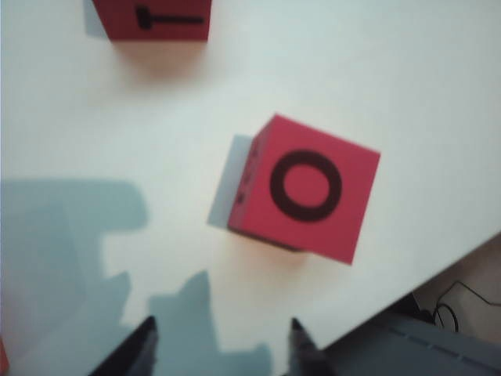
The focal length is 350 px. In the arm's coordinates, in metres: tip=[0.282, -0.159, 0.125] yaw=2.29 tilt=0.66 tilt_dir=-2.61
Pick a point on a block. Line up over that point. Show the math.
Block: pixel (303, 192)
Where the gripper would land: (212, 284)
Offset right in the picture ≈ 0.033 m
Offset up in the picture ≈ 0.044 m
Picture right, in the arm's axes = (cos(yaw), sin(yaw)) = (cos(2.29), sin(2.29)) = (-0.659, 0.752)
Picture up, in the arm's axes = (-sin(yaw), cos(yaw)) = (-0.752, -0.659)
Move = offset right × picture right + offset up × picture up = 0.033 × (-0.659, 0.752) + 0.044 × (-0.752, -0.659) = (-0.055, -0.004) m
New position = tip + move = (0.282, -0.159) + (-0.055, -0.004) = (0.227, -0.163) m
Distance to move = √((-0.055)² + (-0.004)²) = 0.055 m
Lined up before the move (within 0.02 m)? 0.055 ≥ 0.02, so no
